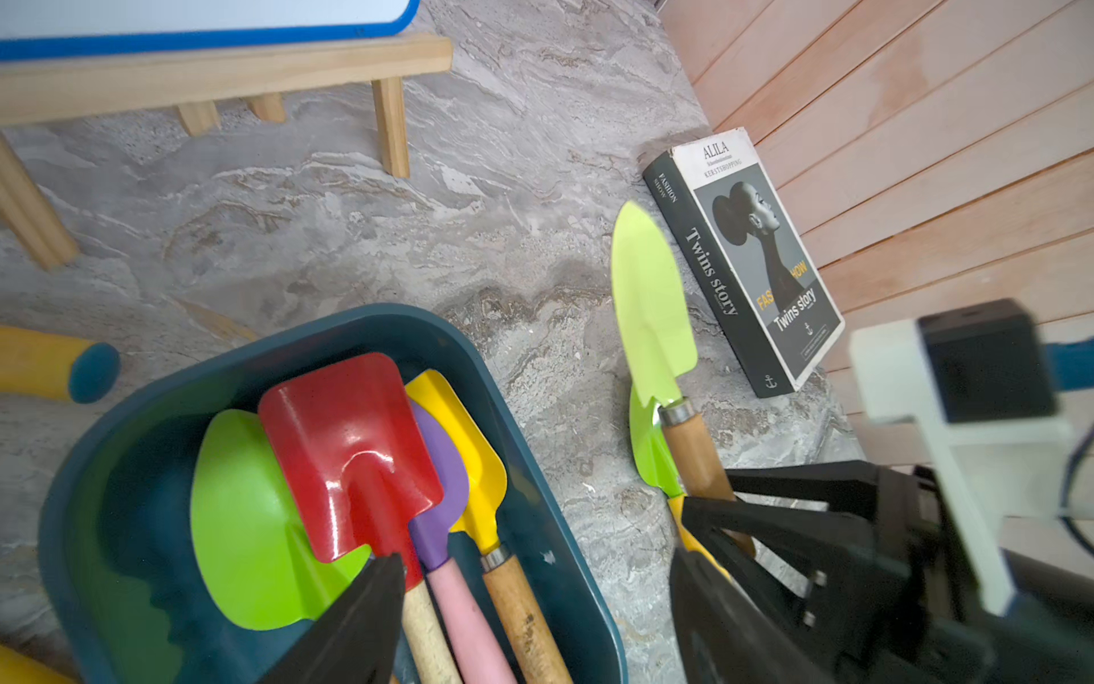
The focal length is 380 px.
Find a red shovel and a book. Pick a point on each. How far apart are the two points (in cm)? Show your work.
Red shovel: at (336, 416), depth ≈ 19.6 cm
Book: at (708, 181), depth ≈ 41.9 cm
Gap in the image plane ≈ 35.5 cm
Depth gap = 41.9 - 19.6 = 22.3 cm
Straight-line distance = √(gap in the image plane² + depth gap²) = √(35.5² + 22.3²) = 41.9 cm
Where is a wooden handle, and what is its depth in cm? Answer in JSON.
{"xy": [541, 661], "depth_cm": 20.4}
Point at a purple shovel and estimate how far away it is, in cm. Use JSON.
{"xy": [461, 614], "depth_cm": 21.1}
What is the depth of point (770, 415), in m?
0.437
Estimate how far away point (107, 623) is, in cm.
12.7
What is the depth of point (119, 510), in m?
0.149
